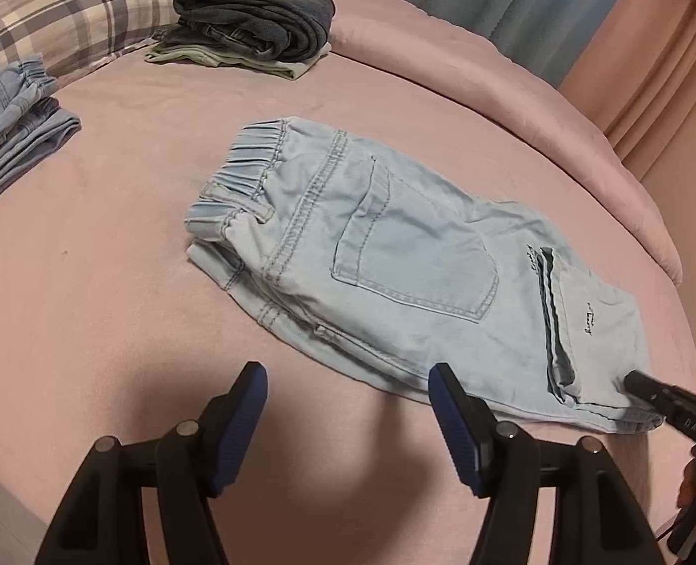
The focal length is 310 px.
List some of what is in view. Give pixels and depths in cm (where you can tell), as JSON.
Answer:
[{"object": "plaid pillow", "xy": [66, 19]}, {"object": "rolled pink duvet", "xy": [525, 99], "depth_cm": 44.9}]

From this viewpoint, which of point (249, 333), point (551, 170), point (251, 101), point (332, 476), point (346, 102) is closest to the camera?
point (332, 476)

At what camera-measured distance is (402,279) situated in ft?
0.577

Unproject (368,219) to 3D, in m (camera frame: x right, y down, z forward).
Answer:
(0.013, -0.038, 0.183)

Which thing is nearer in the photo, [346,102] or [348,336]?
[348,336]

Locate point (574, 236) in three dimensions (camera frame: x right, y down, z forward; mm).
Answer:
(322, -67, 345)

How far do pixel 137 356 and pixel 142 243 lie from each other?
0.071m

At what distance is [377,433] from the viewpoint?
0.448 feet

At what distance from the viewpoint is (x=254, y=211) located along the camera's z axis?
0.479 ft

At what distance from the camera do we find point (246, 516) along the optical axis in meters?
0.097

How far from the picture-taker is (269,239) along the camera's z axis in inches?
5.27

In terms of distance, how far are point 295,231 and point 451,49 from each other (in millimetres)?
679

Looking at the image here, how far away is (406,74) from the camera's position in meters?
0.454

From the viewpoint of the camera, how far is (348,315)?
0.439 feet

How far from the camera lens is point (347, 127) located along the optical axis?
0.287 meters

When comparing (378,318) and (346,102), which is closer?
(378,318)

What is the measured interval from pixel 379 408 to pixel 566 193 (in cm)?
52.3

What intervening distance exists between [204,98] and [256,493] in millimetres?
340
